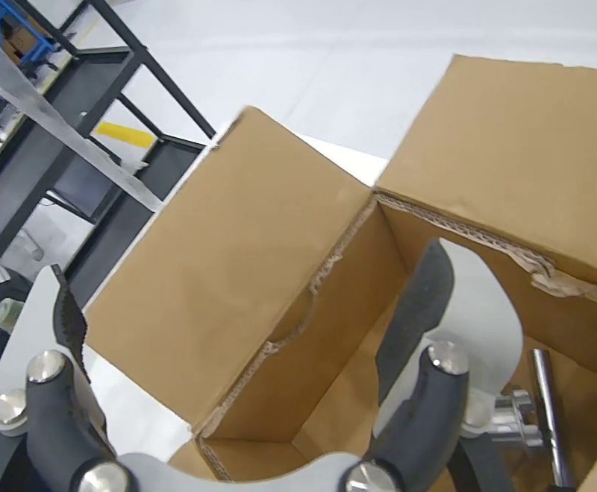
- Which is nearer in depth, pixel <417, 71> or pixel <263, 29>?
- It looks like pixel <417, 71> is nearer.
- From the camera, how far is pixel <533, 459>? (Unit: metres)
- Depth: 0.30 m.
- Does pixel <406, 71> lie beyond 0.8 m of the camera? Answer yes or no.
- Yes
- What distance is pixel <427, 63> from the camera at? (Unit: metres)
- The depth is 1.34 m.
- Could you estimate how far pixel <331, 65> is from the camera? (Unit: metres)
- Somewhere near 1.57 m.
